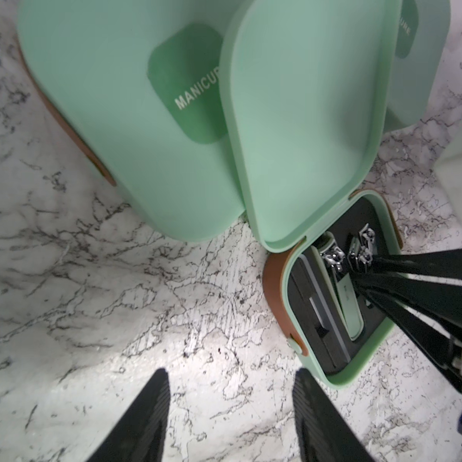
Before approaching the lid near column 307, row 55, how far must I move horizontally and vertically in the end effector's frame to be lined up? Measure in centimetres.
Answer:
right 3 cm, up 10 cm
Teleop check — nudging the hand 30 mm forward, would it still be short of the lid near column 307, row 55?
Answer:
yes
